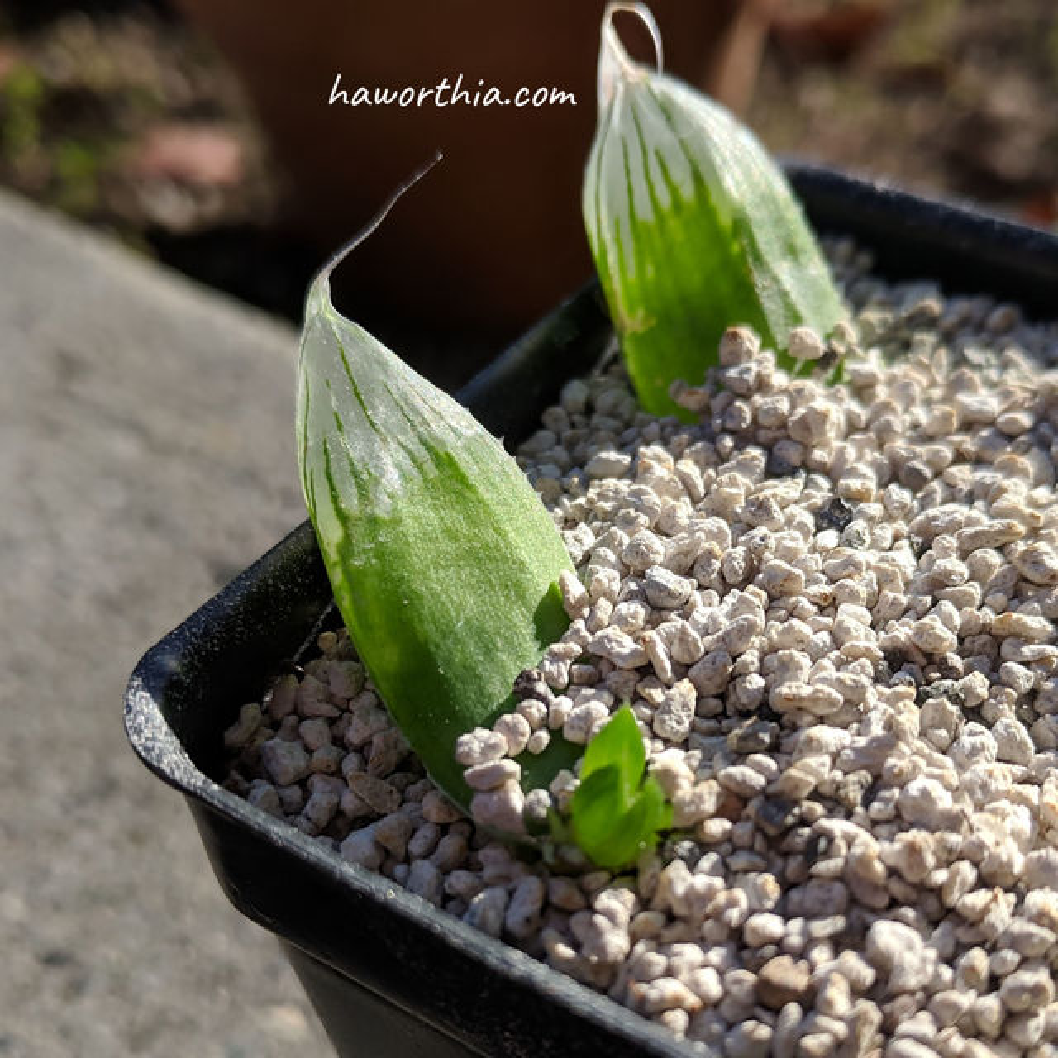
[request] Any idea how wide the small green shoot is?
[reply] 0.6 cm.
[request] At what distance from the camera does the haworthia leaf cutting @ (422, 539) appear?
[reply] 15.7 cm.
[request] Determine the distance from the small green shoot @ (617, 797) to the haworthia leaf cutting @ (422, 539).
[reply] 2.4 cm.
[request] What would you say the width of the haworthia leaf cutting @ (422, 539) is?
[reply] 1.5 cm.
[request] Tell me how far into the scene the small green shoot sits, measured from the camera.
[reply] 14.6 cm.
[request] Guess the length of the small green shoot.
[reply] 1.1 cm.
